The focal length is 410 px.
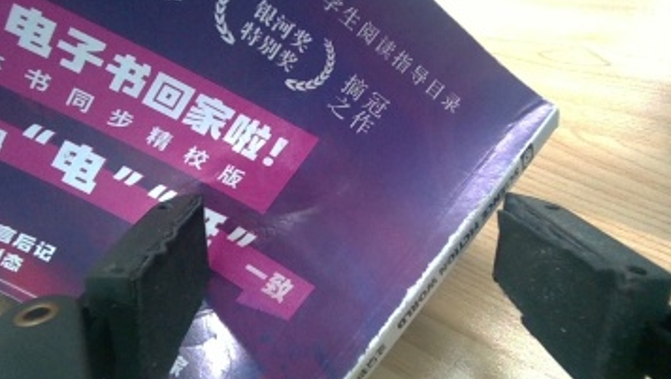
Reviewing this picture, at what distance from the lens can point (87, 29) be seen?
85mm

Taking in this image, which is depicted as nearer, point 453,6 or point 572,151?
point 572,151

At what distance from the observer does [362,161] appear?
0.10 m

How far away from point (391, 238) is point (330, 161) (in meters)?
0.02

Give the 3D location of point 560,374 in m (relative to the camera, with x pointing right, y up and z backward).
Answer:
(0.065, -0.053, -0.120)

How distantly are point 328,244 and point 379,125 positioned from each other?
33mm

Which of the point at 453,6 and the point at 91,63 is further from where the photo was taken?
the point at 453,6

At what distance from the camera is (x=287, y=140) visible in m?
0.10

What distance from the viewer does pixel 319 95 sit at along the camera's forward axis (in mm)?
102

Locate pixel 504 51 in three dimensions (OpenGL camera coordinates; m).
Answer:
(0.089, 0.072, -0.220)

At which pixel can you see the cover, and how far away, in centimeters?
[200,89], 9.5 centimeters

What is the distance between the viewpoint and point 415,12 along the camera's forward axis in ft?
0.33

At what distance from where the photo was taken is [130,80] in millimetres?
90

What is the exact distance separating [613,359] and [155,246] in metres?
0.07

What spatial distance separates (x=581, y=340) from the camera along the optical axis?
0.222 ft

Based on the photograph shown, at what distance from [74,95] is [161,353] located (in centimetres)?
6.1

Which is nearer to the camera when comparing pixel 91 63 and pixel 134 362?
pixel 134 362

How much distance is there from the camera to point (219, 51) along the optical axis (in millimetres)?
93
